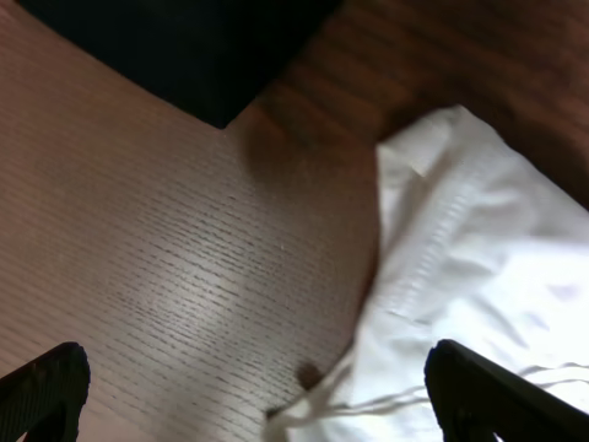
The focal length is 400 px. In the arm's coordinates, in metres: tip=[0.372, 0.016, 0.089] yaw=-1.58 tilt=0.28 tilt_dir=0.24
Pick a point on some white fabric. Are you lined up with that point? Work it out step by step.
White fabric: pixel (507, 278)
Spot straight below the gripper: (270, 254)
Gap right in the picture ~ 0.106 m
Gap up in the picture ~ -0.005 m
Picture right, in the arm's axes = (cos(yaw), sin(yaw)) = (cos(-1.58), sin(-1.58)) = (-0.009, -1.000)
Picture up, in the arm's axes = (-sin(yaw), cos(yaw)) = (1.000, -0.009)
Move = gap right * picture right + gap up * picture up = 0.106 * (-0.009, -1.000) + (-0.005) * (1.000, -0.009) = (-0.006, -0.106) m
Target = tip + move = (0.372, 0.016) + (-0.006, -0.106) = (0.366, -0.090) m
Distance to move = sqrt((-0.006)**2 + (-0.106)**2) = 0.106 m
Lined up (within 0.02 m)? 0.106 >= 0.02, so no
